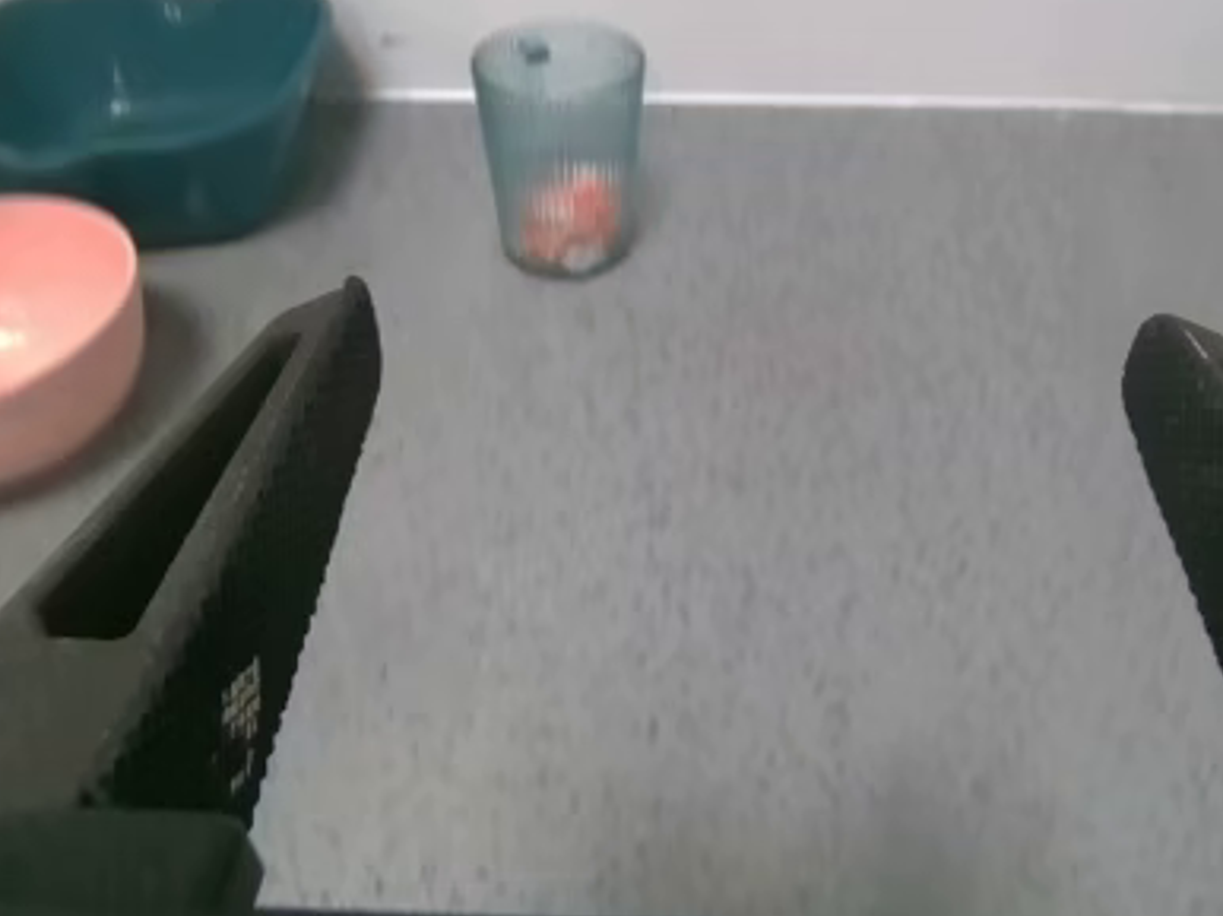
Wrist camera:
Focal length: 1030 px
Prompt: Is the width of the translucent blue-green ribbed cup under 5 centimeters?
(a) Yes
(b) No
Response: b

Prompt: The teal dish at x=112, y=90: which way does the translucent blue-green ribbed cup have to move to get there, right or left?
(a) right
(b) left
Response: b

